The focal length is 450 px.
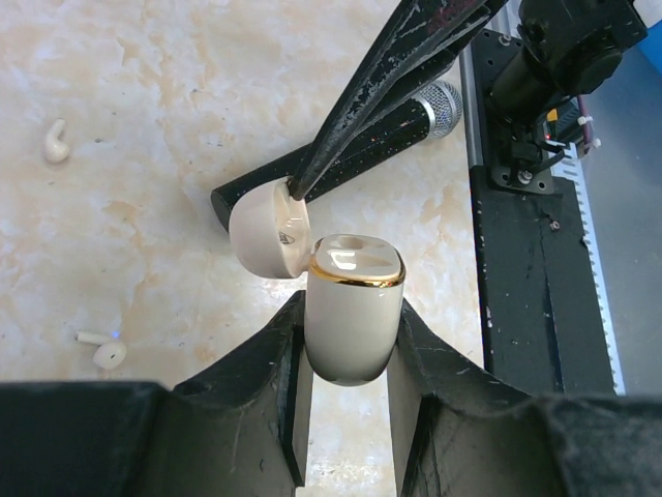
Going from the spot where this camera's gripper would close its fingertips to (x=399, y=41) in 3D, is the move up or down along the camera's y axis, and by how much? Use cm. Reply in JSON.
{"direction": "up", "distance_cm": 6.5}

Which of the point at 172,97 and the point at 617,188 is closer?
the point at 172,97

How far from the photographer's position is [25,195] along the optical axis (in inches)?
11.64

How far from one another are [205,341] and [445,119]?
0.257 metres

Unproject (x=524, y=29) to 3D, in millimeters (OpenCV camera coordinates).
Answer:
(163, -184, 367)

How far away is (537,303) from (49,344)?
14.13 inches

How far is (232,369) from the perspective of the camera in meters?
0.085

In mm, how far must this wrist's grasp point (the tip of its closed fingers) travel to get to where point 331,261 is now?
56

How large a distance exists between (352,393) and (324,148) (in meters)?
0.232

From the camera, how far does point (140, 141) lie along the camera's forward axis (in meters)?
0.331

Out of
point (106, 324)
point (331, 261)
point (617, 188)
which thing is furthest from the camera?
point (617, 188)

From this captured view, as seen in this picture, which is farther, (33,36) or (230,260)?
(33,36)

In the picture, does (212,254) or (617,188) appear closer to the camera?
(212,254)

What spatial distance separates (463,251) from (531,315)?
0.077 metres

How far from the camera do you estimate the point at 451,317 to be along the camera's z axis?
350mm

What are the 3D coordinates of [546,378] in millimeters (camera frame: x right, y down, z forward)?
(173, 104, 349)

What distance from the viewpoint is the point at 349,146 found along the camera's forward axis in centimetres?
33.8

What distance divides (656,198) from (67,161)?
556 millimetres

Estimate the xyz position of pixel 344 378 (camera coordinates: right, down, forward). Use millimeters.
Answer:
(3, 29, 99)

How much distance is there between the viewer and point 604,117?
0.494 meters

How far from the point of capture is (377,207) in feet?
1.208

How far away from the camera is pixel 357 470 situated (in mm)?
289

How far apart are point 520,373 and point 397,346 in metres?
0.287

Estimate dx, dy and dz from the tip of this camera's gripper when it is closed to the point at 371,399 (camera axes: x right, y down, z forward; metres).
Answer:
(0.023, 0.085, 0.160)

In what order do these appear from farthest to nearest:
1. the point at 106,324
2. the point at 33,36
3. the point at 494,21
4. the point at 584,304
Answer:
1. the point at 494,21
2. the point at 584,304
3. the point at 33,36
4. the point at 106,324

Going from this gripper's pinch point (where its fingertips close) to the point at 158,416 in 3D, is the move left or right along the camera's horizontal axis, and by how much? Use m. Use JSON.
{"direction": "left", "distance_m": 0.021}

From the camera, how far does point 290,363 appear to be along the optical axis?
9.4 cm
